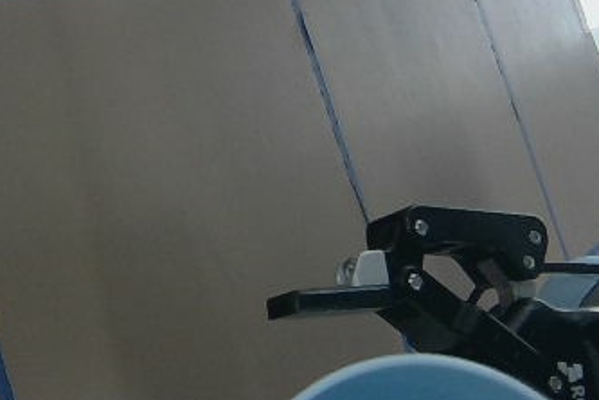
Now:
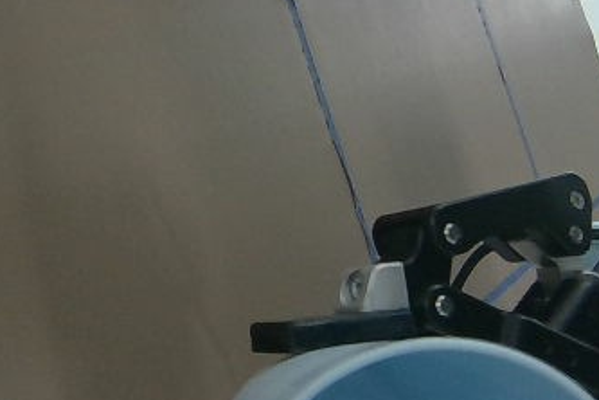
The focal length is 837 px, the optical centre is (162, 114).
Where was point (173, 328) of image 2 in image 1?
[199, 366]
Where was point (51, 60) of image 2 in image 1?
[85, 111]
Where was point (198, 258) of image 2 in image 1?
[223, 298]
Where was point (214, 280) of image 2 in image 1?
[238, 318]
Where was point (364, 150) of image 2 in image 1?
[381, 190]
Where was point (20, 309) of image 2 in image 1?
[57, 348]
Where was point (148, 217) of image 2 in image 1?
[175, 259]
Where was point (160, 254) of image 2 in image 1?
[187, 295]
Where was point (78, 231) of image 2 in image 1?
[110, 274]
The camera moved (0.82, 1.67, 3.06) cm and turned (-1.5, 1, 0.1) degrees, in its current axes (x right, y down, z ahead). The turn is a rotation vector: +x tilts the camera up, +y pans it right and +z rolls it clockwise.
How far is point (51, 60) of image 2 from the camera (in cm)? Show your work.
Match in image 1: (85, 111)
Lens distortion: small
Corrected for the turn = (85, 111) rotated by (1.5, -1, -0.1) degrees = (70, 89)
Shift in y = 89 − 60 = 29 px
Pixels from centre = 89 − 114 = -25 px
Depth = (focal length × move down − pixels from centre × move ahead) ÷ shift = (837 × 1.67 − (-25) × 3.06) ÷ 29 = (1397.79 − (-76.5)) ÷ 29 = 1474.29 ÷ 29 = 50.8 cm
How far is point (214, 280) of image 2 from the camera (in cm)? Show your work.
Match in image 1: (238, 318)
Lens distortion: small
Corrected for the turn = (238, 318) rotated by (1.5, -1, -0.1) degrees = (223, 295)
Shift in y = 295 − 280 = 15 px
Pixels from centre = 295 − 114 = 181 px
Depth = (focal length × move down − pixels from centre × move ahead) ÷ shift = (837 × 1.67 − 181 × 3.06) ÷ 15 = (1397.79 − 553.86) ÷ 15 = 843.93 ÷ 15 = 56.3 cm
